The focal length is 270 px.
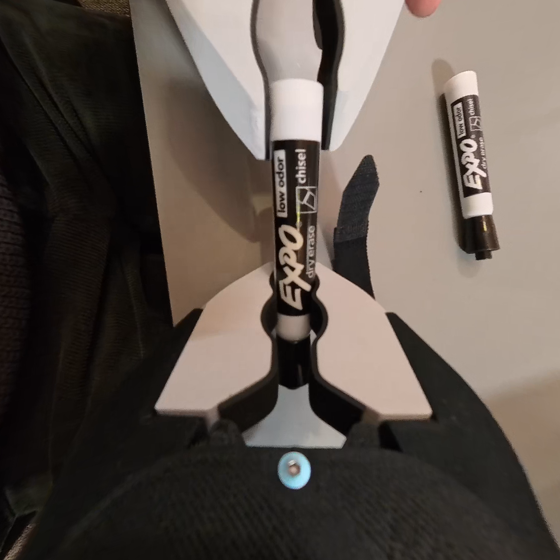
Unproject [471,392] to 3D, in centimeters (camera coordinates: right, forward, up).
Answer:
(4.9, 6.7, -2.9)

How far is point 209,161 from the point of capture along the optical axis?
6.59 inches

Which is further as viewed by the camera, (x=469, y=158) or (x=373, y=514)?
(x=469, y=158)

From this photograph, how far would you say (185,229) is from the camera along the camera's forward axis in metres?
0.16

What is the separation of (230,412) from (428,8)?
0.16 metres

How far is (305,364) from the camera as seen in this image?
0.12 m

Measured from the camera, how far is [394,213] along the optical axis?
0.18 meters

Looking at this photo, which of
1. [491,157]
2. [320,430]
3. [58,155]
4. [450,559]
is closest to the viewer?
[450,559]

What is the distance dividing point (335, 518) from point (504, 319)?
0.20 m

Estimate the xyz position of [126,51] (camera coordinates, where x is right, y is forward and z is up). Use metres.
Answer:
(-0.127, 0.237, 0.191)

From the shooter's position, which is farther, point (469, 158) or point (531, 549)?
point (469, 158)

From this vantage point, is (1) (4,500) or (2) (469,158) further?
(1) (4,500)

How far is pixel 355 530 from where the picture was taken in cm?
4.3

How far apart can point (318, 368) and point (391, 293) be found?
0.12 meters

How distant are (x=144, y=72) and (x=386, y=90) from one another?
15.2cm

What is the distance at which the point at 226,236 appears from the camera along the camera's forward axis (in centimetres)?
16.6

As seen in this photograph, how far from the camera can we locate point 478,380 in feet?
0.58

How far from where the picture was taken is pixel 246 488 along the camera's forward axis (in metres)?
0.05

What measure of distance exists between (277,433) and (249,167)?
161 mm

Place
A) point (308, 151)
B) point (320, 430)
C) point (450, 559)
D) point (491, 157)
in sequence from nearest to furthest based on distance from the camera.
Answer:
point (450, 559)
point (308, 151)
point (320, 430)
point (491, 157)

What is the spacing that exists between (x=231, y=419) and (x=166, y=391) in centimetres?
1.8

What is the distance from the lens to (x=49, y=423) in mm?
197

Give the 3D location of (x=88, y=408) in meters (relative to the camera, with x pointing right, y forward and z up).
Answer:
(-0.136, 0.205, -0.092)
